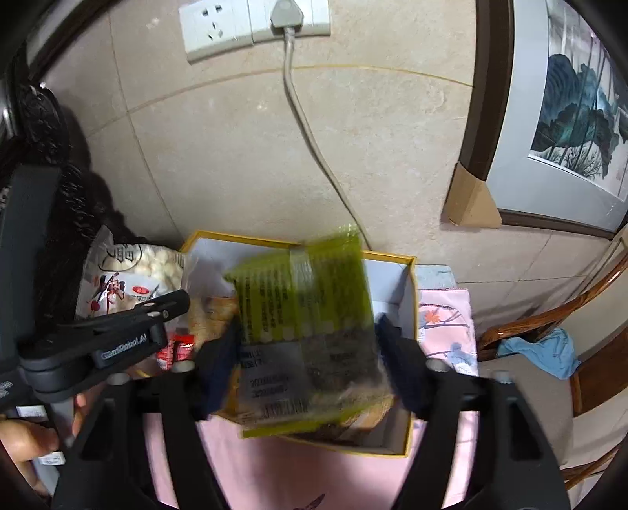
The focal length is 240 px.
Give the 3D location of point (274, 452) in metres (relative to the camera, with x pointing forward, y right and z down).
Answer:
(0.234, -0.048, 0.252)

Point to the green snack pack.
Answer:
[306,309]

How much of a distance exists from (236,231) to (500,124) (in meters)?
0.423

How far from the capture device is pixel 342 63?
0.652 feet

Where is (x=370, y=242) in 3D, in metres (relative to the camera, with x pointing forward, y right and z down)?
(0.399, 0.098, -0.025)

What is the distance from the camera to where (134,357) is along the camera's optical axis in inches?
3.50

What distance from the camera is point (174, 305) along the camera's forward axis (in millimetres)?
140

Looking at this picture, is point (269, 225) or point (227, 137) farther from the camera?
point (269, 225)

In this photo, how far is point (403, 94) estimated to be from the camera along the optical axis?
0.218 meters

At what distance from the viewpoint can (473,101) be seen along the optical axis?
0.196 m

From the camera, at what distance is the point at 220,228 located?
401 millimetres

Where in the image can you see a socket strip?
[251,23]

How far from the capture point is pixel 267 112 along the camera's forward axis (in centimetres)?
25.0

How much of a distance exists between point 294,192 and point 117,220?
0.362 metres

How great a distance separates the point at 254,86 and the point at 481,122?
0.872 ft

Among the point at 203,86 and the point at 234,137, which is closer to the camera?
the point at 203,86

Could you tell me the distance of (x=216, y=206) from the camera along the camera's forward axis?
0.363 metres

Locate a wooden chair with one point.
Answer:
(537, 394)

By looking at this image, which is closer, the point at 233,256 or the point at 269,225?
the point at 233,256

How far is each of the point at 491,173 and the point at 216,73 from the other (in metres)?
0.364
